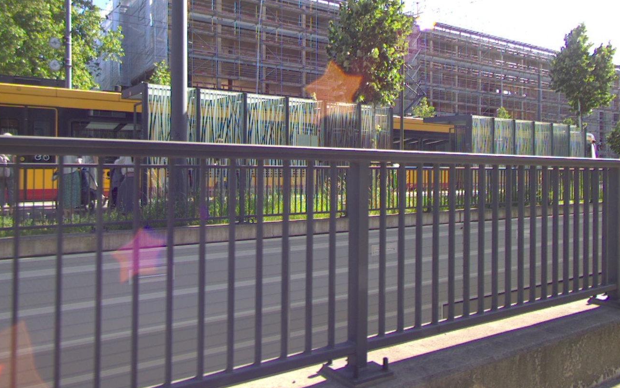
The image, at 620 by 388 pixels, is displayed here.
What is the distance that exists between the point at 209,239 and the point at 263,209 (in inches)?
55.0

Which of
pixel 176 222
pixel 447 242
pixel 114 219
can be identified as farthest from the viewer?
pixel 447 242

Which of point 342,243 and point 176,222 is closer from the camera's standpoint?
point 176,222

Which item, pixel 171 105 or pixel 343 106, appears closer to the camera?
pixel 171 105

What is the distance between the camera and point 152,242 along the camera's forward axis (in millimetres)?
7244

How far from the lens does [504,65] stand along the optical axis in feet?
247

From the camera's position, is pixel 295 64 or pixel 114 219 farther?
pixel 295 64

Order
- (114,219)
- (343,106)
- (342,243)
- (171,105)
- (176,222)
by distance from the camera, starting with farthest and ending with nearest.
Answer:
(343,106)
(342,243)
(171,105)
(176,222)
(114,219)

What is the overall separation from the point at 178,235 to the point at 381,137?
7.85 meters

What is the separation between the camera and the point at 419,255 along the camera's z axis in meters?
10.9

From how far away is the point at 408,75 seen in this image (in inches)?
2376

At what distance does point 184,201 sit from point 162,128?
8685 millimetres

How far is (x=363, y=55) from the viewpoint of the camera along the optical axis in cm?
1063

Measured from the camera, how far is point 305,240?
9.05 meters

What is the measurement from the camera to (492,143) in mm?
16894

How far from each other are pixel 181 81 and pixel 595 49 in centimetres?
1444

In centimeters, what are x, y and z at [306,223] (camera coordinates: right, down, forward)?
(-10, 53, 905)

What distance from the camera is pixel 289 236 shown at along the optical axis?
345 inches

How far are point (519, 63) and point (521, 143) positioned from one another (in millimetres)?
69547

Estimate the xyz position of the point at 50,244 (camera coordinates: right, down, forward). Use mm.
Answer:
(-3669, 687, 6389)

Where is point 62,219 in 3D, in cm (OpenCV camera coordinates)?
(-381, 39, 696)

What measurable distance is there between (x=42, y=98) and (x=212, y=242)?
7.36 metres

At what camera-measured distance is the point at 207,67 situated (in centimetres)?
5221
